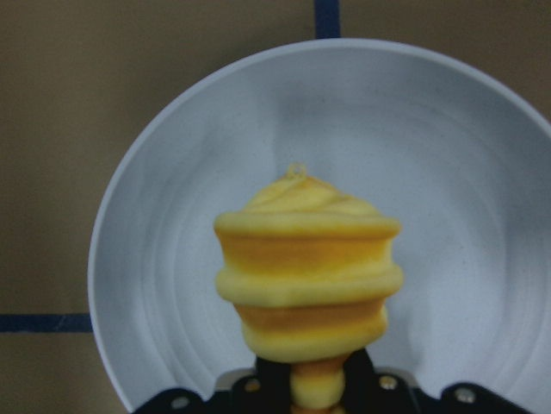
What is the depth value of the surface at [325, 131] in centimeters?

around 16.4 centimeters

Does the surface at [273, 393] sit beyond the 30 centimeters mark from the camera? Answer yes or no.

no

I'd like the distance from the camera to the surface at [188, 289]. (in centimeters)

around 18.5 centimeters

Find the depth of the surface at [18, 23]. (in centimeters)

around 17.3 centimeters

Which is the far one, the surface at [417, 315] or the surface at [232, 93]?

the surface at [417, 315]

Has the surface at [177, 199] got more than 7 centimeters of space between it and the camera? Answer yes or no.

yes

